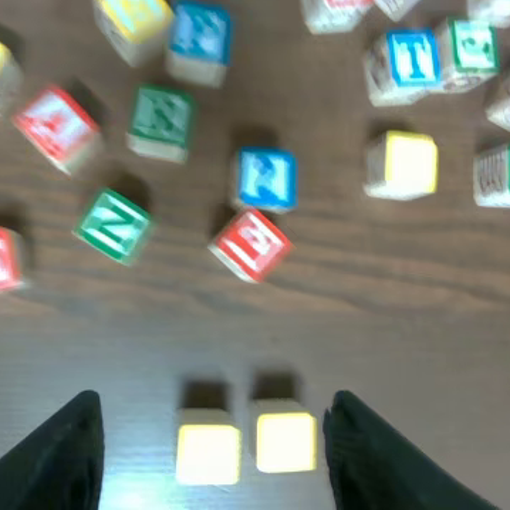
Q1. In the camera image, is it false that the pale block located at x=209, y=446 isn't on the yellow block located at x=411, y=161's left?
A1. yes

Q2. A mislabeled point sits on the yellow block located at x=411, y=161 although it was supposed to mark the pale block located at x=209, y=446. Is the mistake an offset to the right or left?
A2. right

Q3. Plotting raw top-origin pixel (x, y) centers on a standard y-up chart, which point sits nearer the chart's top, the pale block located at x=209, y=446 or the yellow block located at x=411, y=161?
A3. the pale block

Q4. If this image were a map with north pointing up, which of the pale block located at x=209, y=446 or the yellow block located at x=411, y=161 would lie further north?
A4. the yellow block

